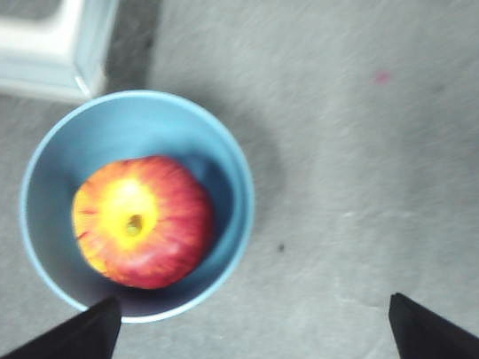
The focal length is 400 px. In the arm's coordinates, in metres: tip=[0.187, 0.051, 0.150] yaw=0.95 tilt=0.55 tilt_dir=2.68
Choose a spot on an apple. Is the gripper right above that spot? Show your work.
Apple: at (143, 213)
Going straight down, the gripper lands at: (275, 293)
Offset right in the picture ≈ -0.063 m
Offset up in the picture ≈ 0.041 m
Picture right, in the arm's axes = (cos(yaw), sin(yaw)) = (cos(0.95), sin(0.95)) = (0.582, 0.813)
Picture up, in the arm's axes = (-sin(yaw), cos(yaw)) = (-0.813, 0.582)
Move = offset right × picture right + offset up × picture up = -0.063 × (0.582, 0.813) + 0.041 × (-0.813, 0.582) = (-0.070, -0.027) m
Goal = tip + move = (0.187, 0.051) + (-0.070, -0.027) = (0.117, 0.024) m
Distance to move = √((-0.070)² + (-0.027)²) = 0.075 m
Lined up (within 0.02 m)? 0.075 ≥ 0.02, so no
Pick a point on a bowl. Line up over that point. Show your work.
Bowl: at (137, 123)
Going straight down, the gripper lands at: (275, 293)
Offset right in the picture ≈ -0.081 m
Offset up in the picture ≈ 0.099 m
Picture right, in the arm's axes = (cos(yaw), sin(yaw)) = (cos(0.95), sin(0.95)) = (0.582, 0.813)
Picture up, in the arm's axes = (-sin(yaw), cos(yaw)) = (-0.813, 0.582)
Move = offset right × picture right + offset up × picture up = -0.081 × (0.582, 0.813) + 0.099 × (-0.813, 0.582) = (-0.128, -0.008) m
Goal = tip + move = (0.187, 0.051) + (-0.128, -0.008) = (0.059, 0.043) m
Distance to move = √((-0.128)² + (-0.008)²) = 0.128 m
Lined up before moving (within 0.02 m)? 0.128 ≥ 0.02, so no
